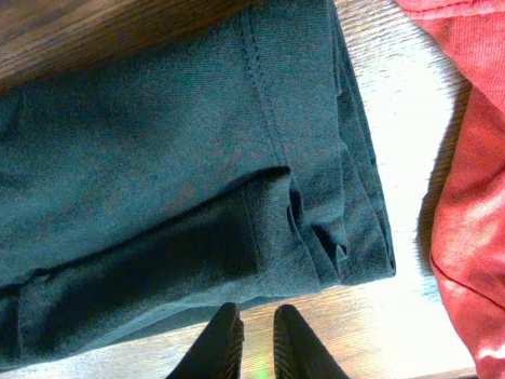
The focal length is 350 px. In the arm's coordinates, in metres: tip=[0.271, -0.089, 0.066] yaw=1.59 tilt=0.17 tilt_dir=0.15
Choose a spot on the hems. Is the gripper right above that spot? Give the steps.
Hems: at (262, 81)
Going straight down, the gripper lands at: (254, 198)
Gap right in the image ~ 0.003 m
Gap up in the image ~ 0.048 m
Image right, in the arm's axes = (cos(yaw), sin(yaw)) = (cos(1.59), sin(1.59)) = (-0.019, 1.000)
Image up, in the arm's axes = (-sin(yaw), cos(yaw)) = (-1.000, -0.019)
Move = gap right * image right + gap up * image up = 0.003 * (-0.019, 1.000) + 0.048 * (-1.000, -0.019) = (-0.048, 0.002) m
Goal = tip + move = (0.271, -0.089) + (-0.048, 0.002) = (0.223, -0.087) m
Length of the move = sqrt((-0.048)**2 + 0.002**2) = 0.048 m
Lined up (within 0.02 m)? 0.048 >= 0.02, so no
